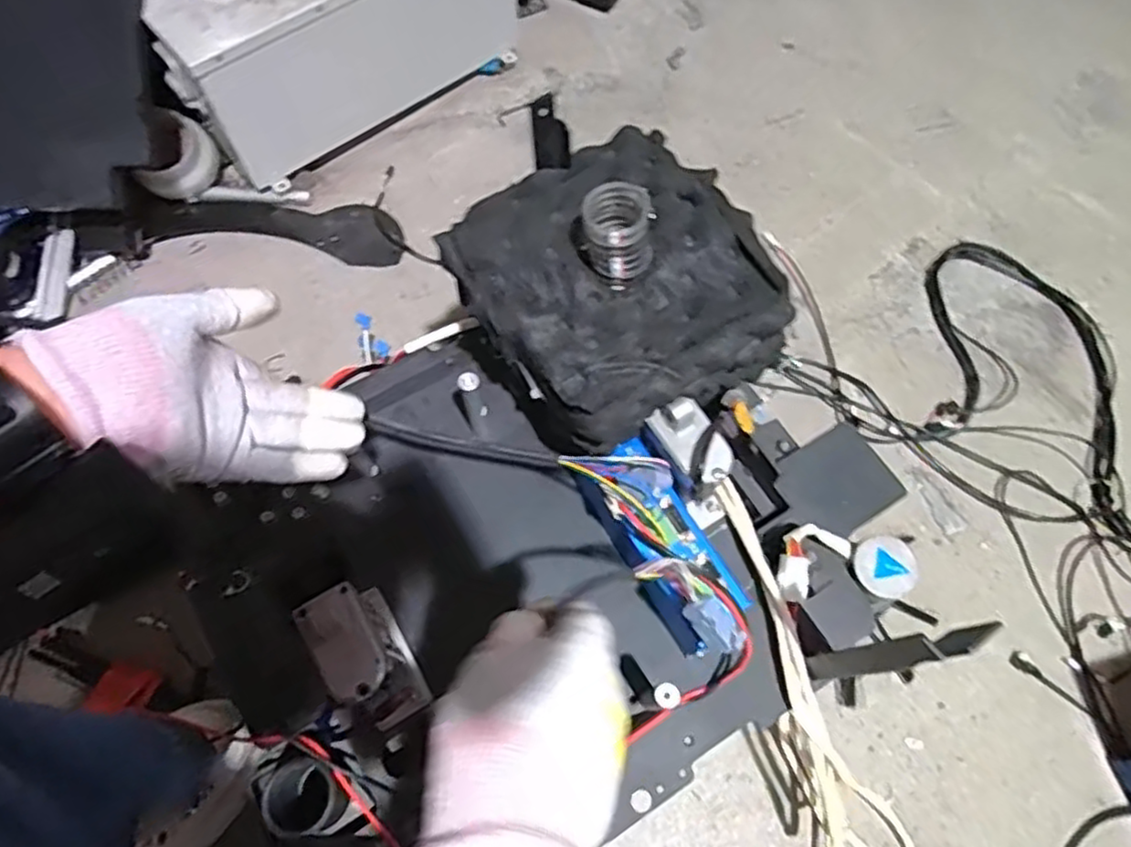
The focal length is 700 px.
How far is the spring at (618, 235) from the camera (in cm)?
48.4
